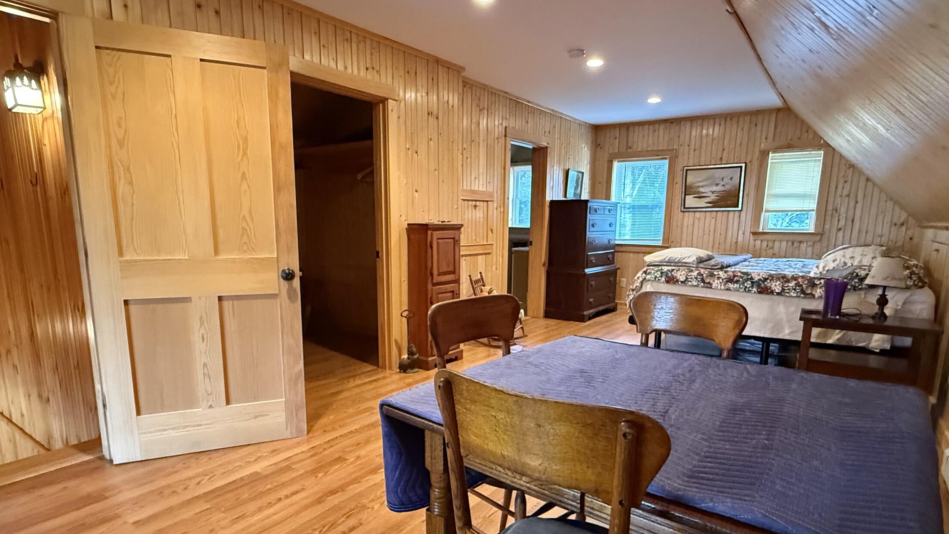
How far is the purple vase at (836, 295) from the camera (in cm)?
398.5
